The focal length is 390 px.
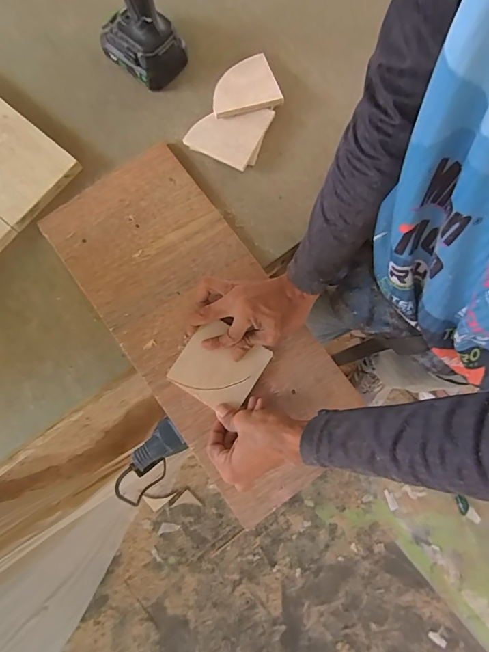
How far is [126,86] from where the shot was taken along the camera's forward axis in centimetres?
59.0

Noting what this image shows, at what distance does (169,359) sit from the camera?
1.648 ft

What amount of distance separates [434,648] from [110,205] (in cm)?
143.0

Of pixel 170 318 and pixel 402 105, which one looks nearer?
pixel 402 105

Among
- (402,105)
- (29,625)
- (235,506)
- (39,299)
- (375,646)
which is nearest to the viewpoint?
(402,105)

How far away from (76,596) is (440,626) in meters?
1.026

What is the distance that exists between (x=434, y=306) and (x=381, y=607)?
113.4 centimetres

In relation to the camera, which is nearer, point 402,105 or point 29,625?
point 402,105

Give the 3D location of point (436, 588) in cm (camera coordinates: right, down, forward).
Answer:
(56.5, 77.2, 113.8)

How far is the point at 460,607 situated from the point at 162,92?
4.905ft

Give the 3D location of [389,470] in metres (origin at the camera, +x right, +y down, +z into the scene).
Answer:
(0.129, 0.128, 0.344)

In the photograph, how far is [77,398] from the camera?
0.506m

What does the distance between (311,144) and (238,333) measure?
0.306m

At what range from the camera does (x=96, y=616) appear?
109.7 cm

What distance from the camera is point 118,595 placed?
111.5cm

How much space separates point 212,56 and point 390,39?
37.0 cm

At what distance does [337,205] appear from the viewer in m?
0.400

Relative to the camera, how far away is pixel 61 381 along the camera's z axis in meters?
0.507

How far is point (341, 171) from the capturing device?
388 millimetres

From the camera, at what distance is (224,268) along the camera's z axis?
523 millimetres

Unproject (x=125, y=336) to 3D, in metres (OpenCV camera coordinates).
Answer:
(-0.156, 0.014, 0.508)

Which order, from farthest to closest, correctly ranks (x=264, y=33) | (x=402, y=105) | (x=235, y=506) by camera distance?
1. (x=264, y=33)
2. (x=235, y=506)
3. (x=402, y=105)

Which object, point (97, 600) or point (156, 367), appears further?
point (97, 600)
